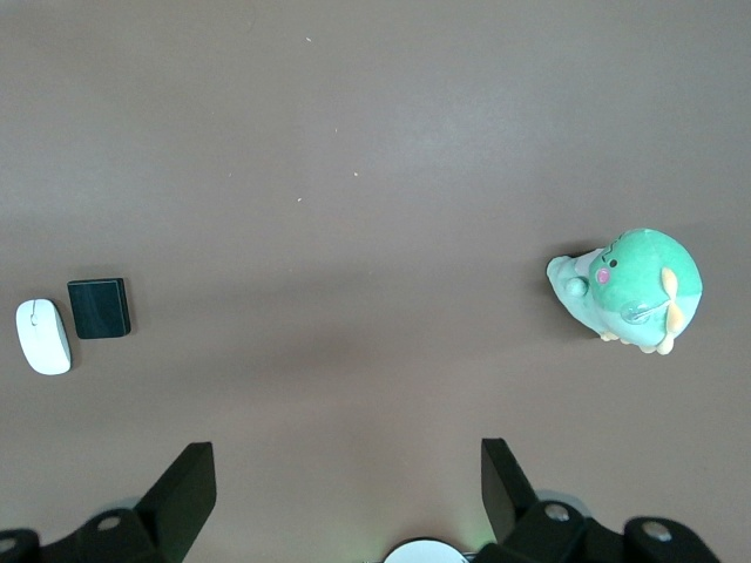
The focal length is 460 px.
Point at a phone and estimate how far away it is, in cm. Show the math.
Position in the image: (99, 307)
Endpoints: (94, 279), (104, 338)
Apparent size = sqrt((104 - 94)^2 + (338 - 279)^2) = 60 px
True size ≈ 8.5 cm
Depth = focal length * true size / apparent size = 460 * 8.5 / 60 = 65.2 cm
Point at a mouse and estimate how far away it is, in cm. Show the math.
Position in the image: (42, 337)
Endpoints: (31, 299), (53, 375)
Apparent size = sqrt((53 - 31)^2 + (375 - 299)^2) = 79 px
True size ≈ 11.4 cm
Depth = focal length * true size / apparent size = 460 * 11.4 / 79 = 66.4 cm
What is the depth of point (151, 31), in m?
0.57
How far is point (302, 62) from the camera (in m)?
0.58
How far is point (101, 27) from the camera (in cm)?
57.6
